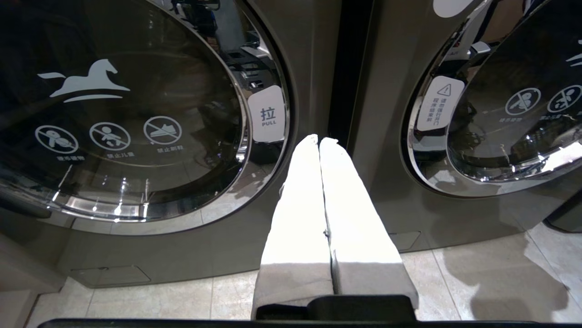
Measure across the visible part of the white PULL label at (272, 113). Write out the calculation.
Actual size: about 5.0 cm
Opposite edges: (251, 116), (284, 112)
Apparent size = sqrt((284 - 251)^2 + (116 - 112)^2) = 33 px
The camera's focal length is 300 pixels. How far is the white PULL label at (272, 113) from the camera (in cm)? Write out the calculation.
Depth = focal length * actual size / apparent size = 300 * 5.0 / 33 = 45.5 cm
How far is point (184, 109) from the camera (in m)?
0.427
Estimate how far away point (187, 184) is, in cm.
54.6
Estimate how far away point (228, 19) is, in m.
0.336
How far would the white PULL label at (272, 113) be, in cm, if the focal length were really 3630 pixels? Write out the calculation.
Depth = focal length * actual size / apparent size = 3630 * 5.0 / 33 = 550.0 cm
